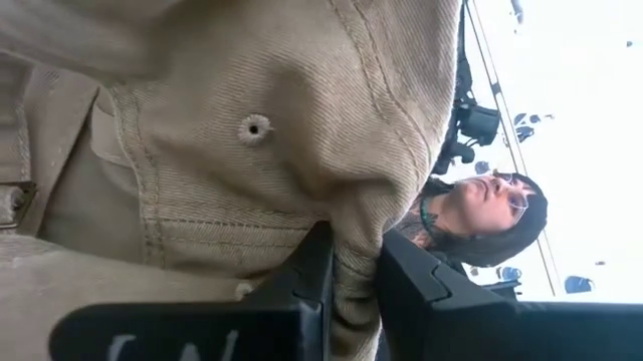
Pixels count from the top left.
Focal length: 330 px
> How far does the camera sit from the spot at pixel x=208, y=187? A rough figure will do. Reply in plain English.
The spot at pixel x=208, y=187 sits about 105 mm away.
> is the spot at pixel x=348, y=321 further away than 160 mm from cam
No
> Find the depth of the spot at pixel x=279, y=198. A rough figure will do. Reply in plain English.
Approximately 101 mm.
> How far is the spot at pixel x=157, y=207 from me, looking through this camera? A rough figure will do. Reply in plain English.
That's 106 mm.
> Need depth of the spot at pixel x=357, y=295 from the camera. A rough figure will do. Reply in plain English.
It's roughly 91 mm from the lens.
> Tell me which of the spot at pixel x=52, y=205 and the spot at pixel x=162, y=229 sits nearer to the lens. Reply in plain English.
the spot at pixel x=162, y=229
> Estimate the true distance between the spot at pixel x=162, y=229 and the spot at pixel x=357, y=295. A rough figure will do. Reply in plain English.
I'd say 66 mm.
